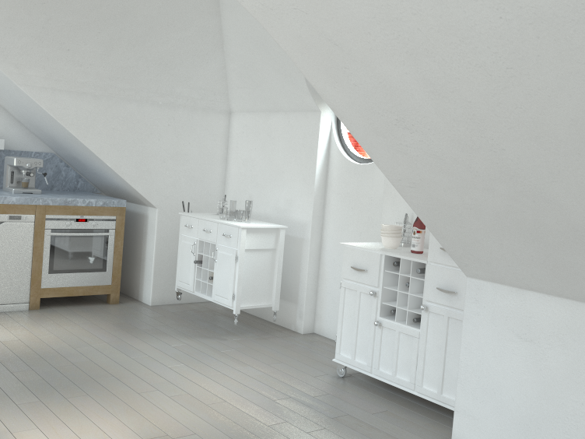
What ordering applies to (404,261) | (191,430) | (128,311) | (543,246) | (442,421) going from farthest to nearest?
1. (128,311)
2. (404,261)
3. (442,421)
4. (191,430)
5. (543,246)

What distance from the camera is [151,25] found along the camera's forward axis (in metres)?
5.45

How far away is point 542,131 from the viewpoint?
7.32 feet

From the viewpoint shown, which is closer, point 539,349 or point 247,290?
point 539,349

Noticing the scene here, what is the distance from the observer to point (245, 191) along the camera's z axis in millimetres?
6557

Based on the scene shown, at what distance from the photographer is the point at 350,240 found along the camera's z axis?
559 cm

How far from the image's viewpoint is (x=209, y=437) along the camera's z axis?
3.58 m

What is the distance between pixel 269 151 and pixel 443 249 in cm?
265

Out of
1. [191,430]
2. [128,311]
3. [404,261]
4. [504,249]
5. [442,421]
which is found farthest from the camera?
[128,311]

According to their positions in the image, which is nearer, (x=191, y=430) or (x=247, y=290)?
(x=191, y=430)

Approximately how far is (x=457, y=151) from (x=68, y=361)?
3159 mm

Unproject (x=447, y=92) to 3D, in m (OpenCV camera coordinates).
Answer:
(0.54, -0.44, 2.35)

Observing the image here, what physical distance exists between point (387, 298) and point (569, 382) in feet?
4.82

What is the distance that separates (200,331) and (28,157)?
2.57 metres

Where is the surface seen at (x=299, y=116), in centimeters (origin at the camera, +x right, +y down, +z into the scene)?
(6, -89, 593)

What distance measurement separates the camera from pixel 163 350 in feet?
16.6

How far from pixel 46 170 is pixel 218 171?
1.69 metres

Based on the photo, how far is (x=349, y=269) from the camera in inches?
182

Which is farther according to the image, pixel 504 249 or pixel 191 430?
pixel 191 430

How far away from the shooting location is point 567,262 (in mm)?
2879

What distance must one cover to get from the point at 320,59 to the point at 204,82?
376 cm

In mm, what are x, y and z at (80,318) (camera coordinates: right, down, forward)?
(-1754, 820, 5807)

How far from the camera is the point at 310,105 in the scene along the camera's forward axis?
5717mm
